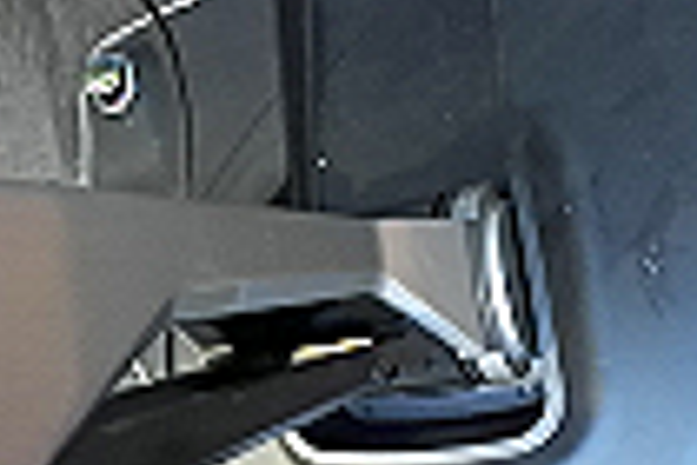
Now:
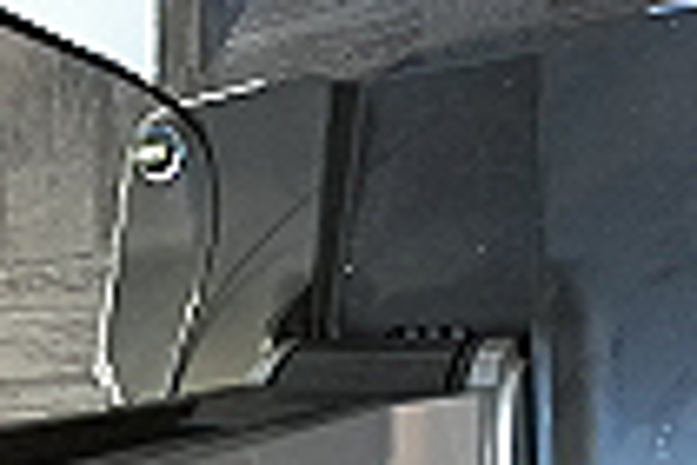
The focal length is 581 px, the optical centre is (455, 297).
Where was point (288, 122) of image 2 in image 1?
[237, 27]
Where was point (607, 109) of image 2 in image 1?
out of view
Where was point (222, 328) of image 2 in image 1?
hidden
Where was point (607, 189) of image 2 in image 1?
[564, 26]
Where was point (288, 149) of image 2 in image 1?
[241, 54]
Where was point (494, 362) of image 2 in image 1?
[474, 199]
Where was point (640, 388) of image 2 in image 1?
[622, 214]
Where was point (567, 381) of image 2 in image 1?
[551, 222]
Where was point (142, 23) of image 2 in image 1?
out of view
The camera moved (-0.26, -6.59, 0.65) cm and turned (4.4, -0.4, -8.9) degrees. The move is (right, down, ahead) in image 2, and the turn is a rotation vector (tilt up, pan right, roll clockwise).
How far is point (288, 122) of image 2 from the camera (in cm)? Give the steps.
In image 1: (237, 27)
Lens distortion: small
Corrected for the turn = (237, 27) rotated by (-4.4, 0.4, 8.9) degrees = (288, 51)
Disparity in y = 51 − 122 = -71 px
Pixels from centre = 51 − 297 = -246 px
Depth = (focal length × move down − pixels from centre × move ahead) / disparity = (581 × (-6.59) − (-246) × 0.65) / (-71) = (-3828.79 − (-159.9)) / (-71) = -3668.89 / (-71) = 51.7 cm
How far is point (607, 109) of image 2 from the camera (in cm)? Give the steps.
In image 1: out of view, so can't triangulate
Depth ≈ 41.6 cm
